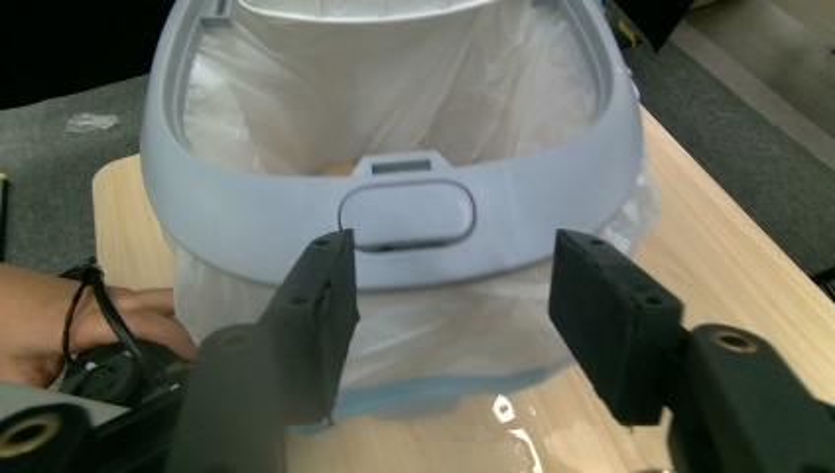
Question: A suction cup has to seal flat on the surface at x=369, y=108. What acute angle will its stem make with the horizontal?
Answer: Approximately 5°

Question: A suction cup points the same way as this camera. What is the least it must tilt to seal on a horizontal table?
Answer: Approximately 30°

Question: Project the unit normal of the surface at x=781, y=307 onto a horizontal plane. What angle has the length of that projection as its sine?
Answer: Approximately 0°

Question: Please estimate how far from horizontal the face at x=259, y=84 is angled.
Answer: Approximately 87°

